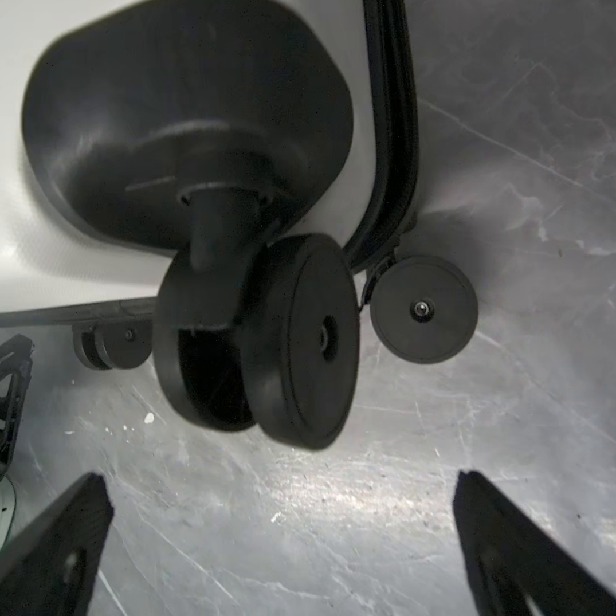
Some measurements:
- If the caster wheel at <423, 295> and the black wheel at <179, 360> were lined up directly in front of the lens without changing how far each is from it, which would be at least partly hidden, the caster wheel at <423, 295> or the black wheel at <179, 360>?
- The caster wheel.
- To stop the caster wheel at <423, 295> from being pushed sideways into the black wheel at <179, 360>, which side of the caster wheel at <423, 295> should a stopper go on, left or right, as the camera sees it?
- Left.
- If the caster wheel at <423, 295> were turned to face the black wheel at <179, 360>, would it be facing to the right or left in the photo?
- Left.
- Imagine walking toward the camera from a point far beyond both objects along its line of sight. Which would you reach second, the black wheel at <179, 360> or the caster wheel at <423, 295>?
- The black wheel.
